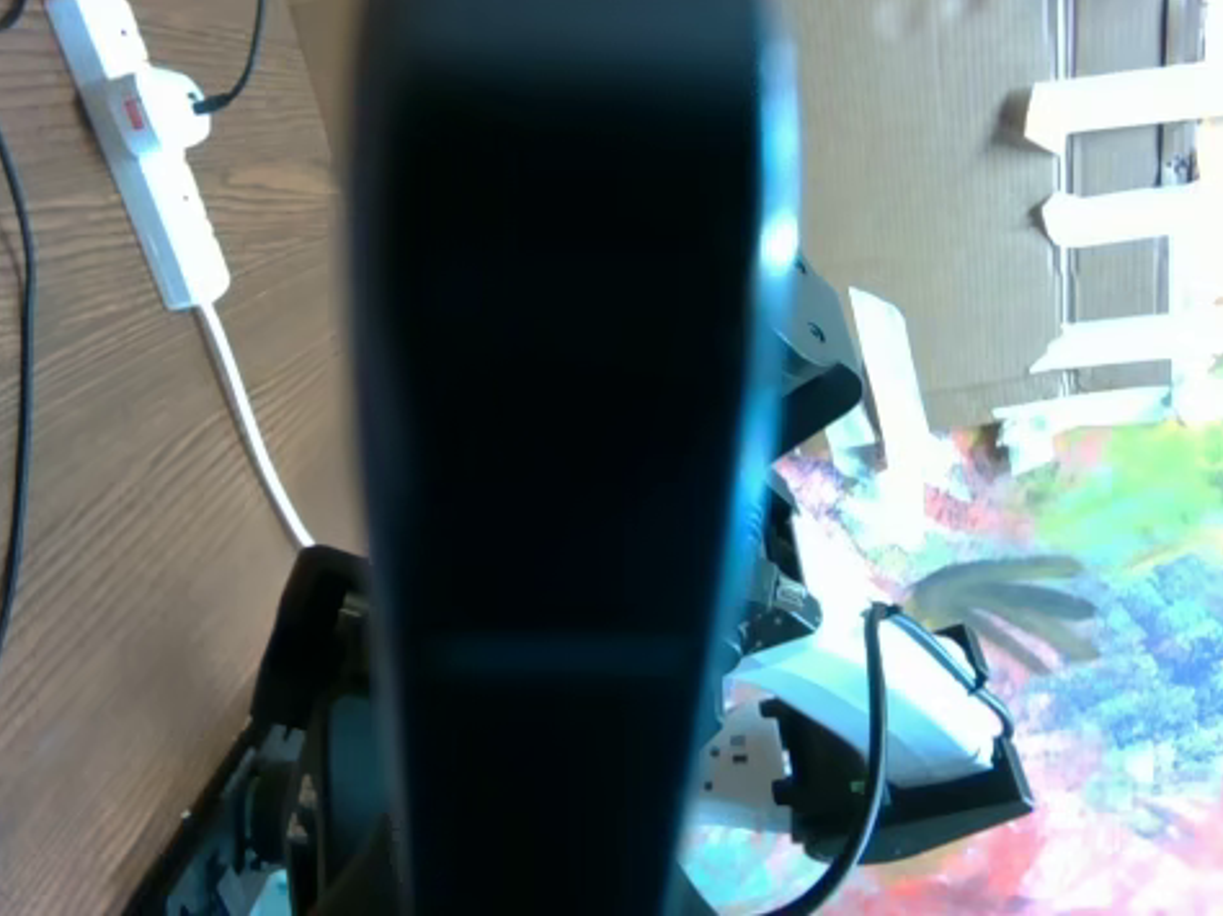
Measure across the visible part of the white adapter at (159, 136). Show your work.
True span ~ 7.0 cm
Opposite edges: (108, 158), (208, 117)
Apparent span = sqrt((208 - 108)**2 + (158 - 117)**2) = 108 px
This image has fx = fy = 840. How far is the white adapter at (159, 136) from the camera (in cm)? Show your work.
Distance from the camera = focal length * true span / apparent span = 840 * 7.0 / 108 = 54.4 cm
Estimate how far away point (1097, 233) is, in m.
0.858
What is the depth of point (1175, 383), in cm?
91.2
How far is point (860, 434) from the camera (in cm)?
98.3
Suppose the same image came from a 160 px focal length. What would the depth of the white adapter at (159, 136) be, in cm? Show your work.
Distance from the camera = focal length * true span / apparent span = 160 * 7.0 / 108 = 10.4 cm
